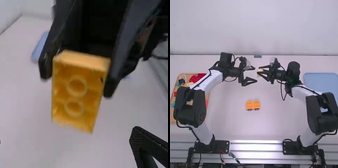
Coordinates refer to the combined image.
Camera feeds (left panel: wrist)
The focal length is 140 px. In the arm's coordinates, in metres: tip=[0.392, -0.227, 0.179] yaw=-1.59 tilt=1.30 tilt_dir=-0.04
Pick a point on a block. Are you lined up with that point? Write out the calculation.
Block: pixel (76, 92)
Where the gripper would land if lowered straight down: (65, 134)
Offset right in the picture: about 0.004 m
Offset up in the picture: about 0.005 m
Picture right, in the arm's axes = (cos(yaw), sin(yaw)) = (cos(-1.59), sin(-1.59)) = (-0.019, -1.000)
Picture up, in the arm's axes = (-sin(yaw), cos(yaw)) = (1.000, -0.019)
Move = offset right * picture right + offset up * picture up = 0.004 * (-0.019, -1.000) + 0.005 * (1.000, -0.019) = (0.005, -0.004) m
Target = tip + move = (0.392, -0.227) + (0.005, -0.004) = (0.397, -0.231) m
Length of the move = sqrt(0.005^2 + (-0.004)^2) = 0.006 m
Lined up (within 0.02 m)? 0.006 < 0.02, so yes
